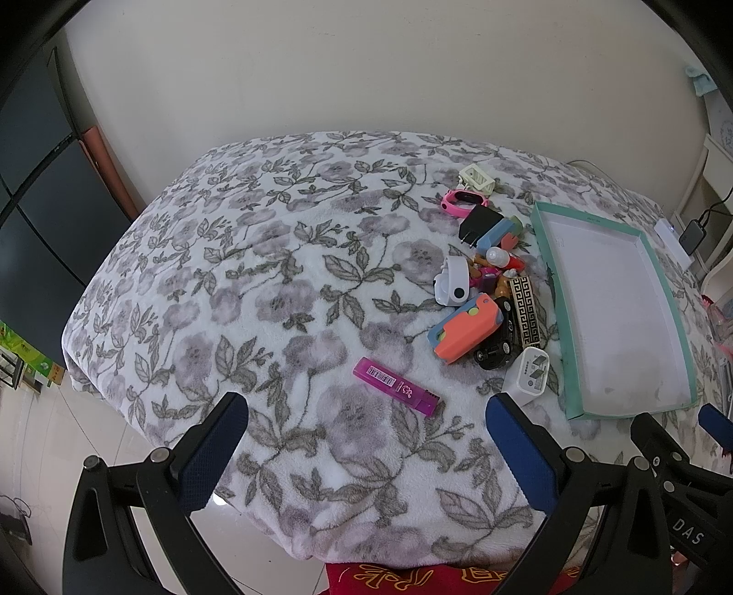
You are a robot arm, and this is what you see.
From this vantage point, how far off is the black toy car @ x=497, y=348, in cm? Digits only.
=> 22.8
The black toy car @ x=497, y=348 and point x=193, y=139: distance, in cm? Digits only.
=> 104.5
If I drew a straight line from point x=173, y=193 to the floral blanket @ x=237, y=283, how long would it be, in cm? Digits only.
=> 46.2
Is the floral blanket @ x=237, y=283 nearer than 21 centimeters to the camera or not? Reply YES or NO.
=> NO.
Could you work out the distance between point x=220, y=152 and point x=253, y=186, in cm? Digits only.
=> 32.8
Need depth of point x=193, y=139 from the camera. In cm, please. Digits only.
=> 68.5
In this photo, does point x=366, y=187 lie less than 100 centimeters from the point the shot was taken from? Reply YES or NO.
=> YES.
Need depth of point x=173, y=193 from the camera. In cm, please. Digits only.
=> 53.8
